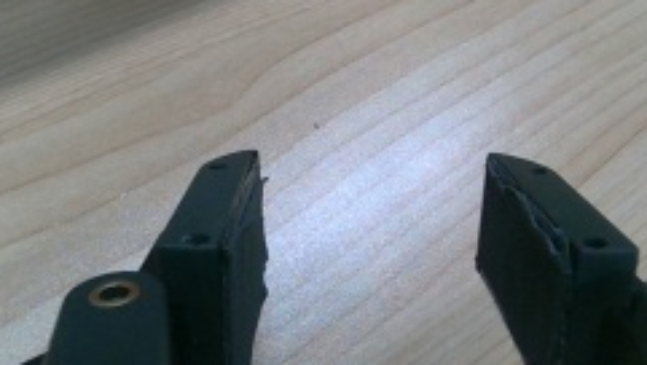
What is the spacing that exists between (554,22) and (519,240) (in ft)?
0.38

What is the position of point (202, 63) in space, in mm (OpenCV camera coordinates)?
(-32, -31, 156)

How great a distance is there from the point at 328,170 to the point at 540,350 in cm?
7.4

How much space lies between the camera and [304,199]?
141 millimetres

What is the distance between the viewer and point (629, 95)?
174mm

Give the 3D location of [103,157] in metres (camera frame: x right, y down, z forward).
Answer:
(-0.052, -0.006, 0.139)

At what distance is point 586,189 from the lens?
15.5 centimetres

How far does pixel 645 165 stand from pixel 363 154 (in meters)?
0.08

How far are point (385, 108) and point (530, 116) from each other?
0.04 meters

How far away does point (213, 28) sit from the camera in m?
0.16

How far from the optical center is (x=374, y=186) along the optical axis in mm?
146

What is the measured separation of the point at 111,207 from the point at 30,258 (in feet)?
0.07

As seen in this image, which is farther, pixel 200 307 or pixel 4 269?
pixel 4 269

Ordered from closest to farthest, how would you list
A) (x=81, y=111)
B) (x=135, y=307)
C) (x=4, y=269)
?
1. (x=135, y=307)
2. (x=4, y=269)
3. (x=81, y=111)

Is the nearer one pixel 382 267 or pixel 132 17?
pixel 382 267

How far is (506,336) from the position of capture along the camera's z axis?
131 mm

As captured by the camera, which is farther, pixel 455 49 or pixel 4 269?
pixel 455 49

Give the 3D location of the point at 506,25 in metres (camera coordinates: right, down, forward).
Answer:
(0.056, -0.048, 0.180)

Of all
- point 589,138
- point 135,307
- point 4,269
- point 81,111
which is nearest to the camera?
point 135,307

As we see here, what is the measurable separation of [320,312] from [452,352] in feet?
0.10

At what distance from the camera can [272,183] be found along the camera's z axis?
5.59 inches

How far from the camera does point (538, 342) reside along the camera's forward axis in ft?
0.28

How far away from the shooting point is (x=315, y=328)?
12.6 cm
